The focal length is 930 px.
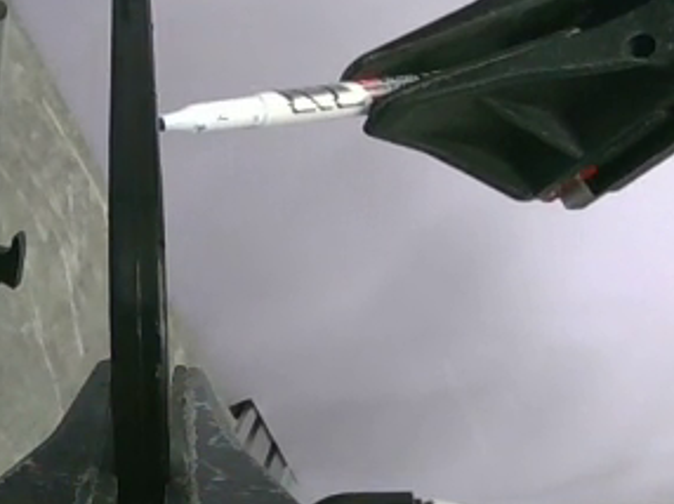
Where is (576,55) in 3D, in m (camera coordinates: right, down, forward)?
(0.067, -0.056, 0.277)

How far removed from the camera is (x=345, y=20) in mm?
747

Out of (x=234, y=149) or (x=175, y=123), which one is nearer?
(x=175, y=123)

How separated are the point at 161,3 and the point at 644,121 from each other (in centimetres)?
53.4

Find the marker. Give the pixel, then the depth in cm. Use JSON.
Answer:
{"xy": [262, 109], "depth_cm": 25.3}

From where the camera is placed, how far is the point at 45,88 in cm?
70.8

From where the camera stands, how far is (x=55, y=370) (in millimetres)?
535

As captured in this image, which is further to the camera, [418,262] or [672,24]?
[418,262]

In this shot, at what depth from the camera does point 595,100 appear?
29.8 cm

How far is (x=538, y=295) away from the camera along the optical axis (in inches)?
31.14

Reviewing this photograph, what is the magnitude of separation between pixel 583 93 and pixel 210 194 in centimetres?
52.2

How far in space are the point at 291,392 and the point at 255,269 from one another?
116 millimetres

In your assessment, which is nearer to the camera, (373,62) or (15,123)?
(373,62)

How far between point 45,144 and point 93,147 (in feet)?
0.30

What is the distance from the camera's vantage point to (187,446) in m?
0.10

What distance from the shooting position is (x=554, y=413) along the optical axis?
0.81 metres

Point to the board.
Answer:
(128, 57)

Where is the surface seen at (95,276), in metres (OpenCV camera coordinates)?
(-0.174, 0.018, 0.647)

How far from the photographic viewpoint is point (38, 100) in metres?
0.69
